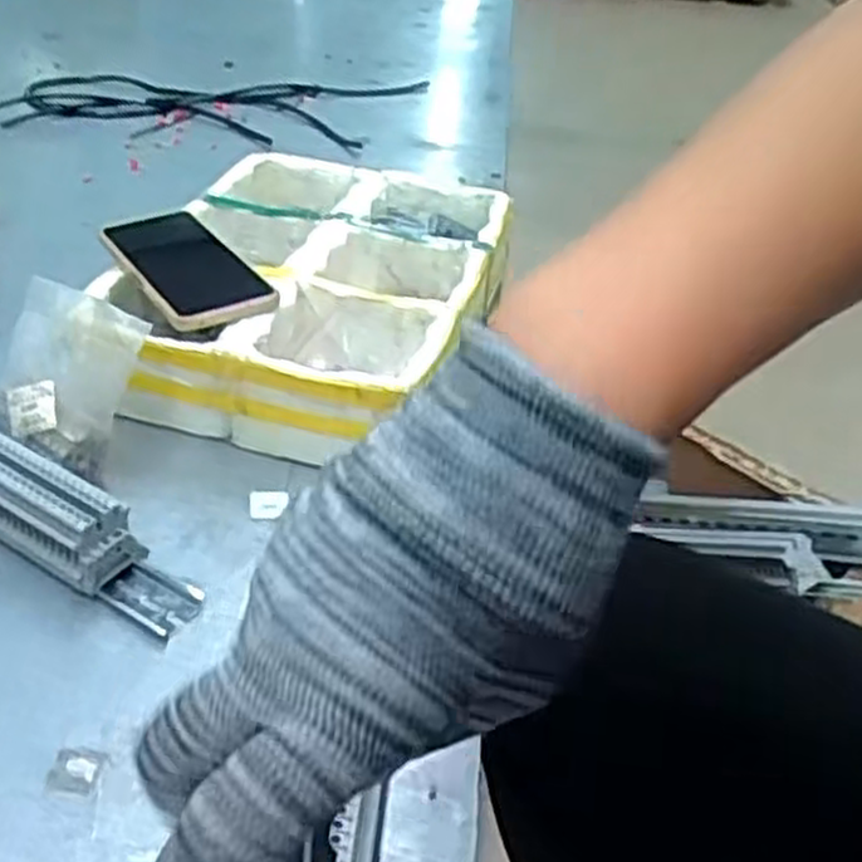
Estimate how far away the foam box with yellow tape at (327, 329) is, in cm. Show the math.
Edge pixels: (86, 289), (502, 286)
True size ≈ 33.3 cm
Apparent size = √((502 - 86)² + (289 - 286)²) = 416 px
Focal length ≈ 980 px
Distance from the camera = focal length · true size / apparent size = 980 · 33.3 / 416 = 78.4 cm
